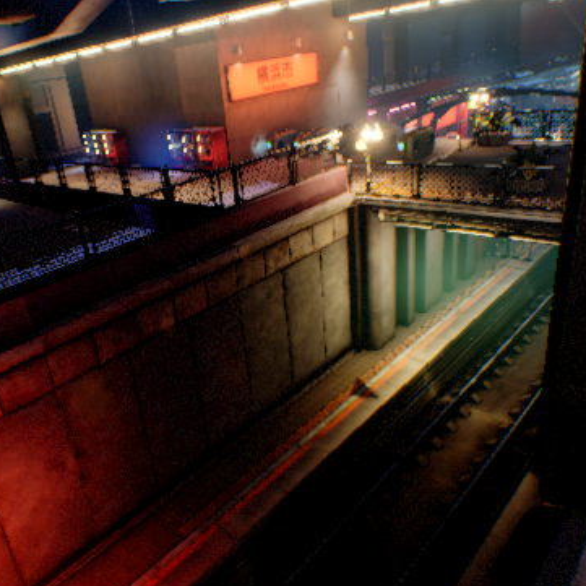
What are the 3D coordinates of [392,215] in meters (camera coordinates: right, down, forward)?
(3.28, -2.72, 18.72)

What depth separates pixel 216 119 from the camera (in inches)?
966

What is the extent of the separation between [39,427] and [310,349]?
10.2 m

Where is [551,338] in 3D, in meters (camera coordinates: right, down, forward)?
(5.97, 1.06, 13.49)

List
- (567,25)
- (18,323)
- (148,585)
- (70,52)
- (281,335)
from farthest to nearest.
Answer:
1. (567,25)
2. (70,52)
3. (281,335)
4. (148,585)
5. (18,323)

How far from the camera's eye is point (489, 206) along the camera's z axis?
1637 cm

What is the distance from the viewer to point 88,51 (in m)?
21.3

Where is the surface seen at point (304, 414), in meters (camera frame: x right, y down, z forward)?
(0.27, 4.05, 17.69)

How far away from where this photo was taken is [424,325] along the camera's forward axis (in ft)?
74.6

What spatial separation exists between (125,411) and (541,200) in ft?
42.7

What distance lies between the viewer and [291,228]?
53.6 feet

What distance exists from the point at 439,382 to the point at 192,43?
18.4 meters

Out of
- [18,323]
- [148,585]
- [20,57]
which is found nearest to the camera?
[18,323]

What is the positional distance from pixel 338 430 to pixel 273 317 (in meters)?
4.11

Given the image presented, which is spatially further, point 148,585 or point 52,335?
point 148,585

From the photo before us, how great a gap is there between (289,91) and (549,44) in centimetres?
4492

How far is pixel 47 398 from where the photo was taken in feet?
36.3

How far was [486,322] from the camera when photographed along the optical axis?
24.0 m

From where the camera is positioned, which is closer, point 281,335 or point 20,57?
point 281,335

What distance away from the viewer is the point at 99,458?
12.6 metres

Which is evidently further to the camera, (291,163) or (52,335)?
(291,163)

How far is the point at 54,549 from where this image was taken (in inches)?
474

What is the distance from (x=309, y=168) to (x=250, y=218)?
936cm
